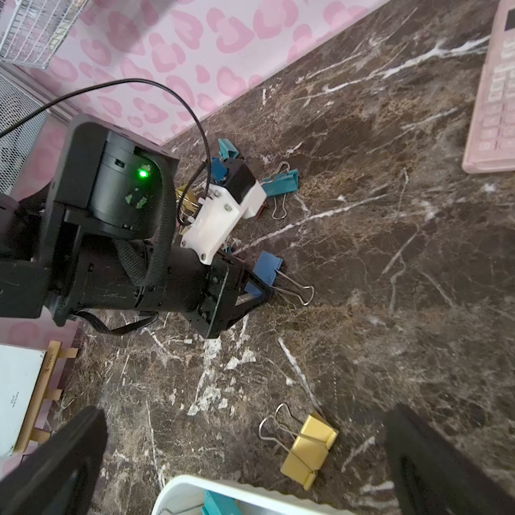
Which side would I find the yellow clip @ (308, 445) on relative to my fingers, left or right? right
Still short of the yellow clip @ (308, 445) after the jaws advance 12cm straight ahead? Nope.
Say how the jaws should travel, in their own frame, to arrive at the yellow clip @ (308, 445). Right 5.5cm; down 14.7cm; forward 8.6cm.
